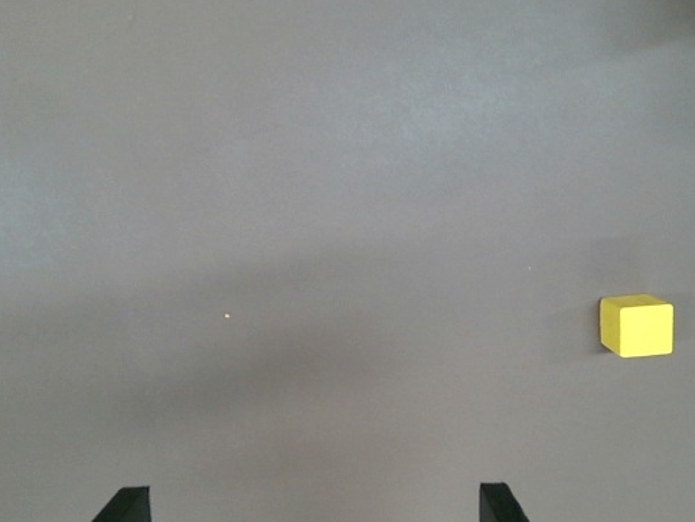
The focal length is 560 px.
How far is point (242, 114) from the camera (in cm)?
53.9
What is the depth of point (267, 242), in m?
0.564
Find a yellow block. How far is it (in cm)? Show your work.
Pixel: (635, 322)
Opposite edges: (636, 294), (636, 356)
Apparent size = 356 - 294 = 62 px
Actual size ≈ 6.1 cm
Depth = focal length × actual size / apparent size = 560 × 6.1 / 62 = 55.1 cm
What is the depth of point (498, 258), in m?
0.563
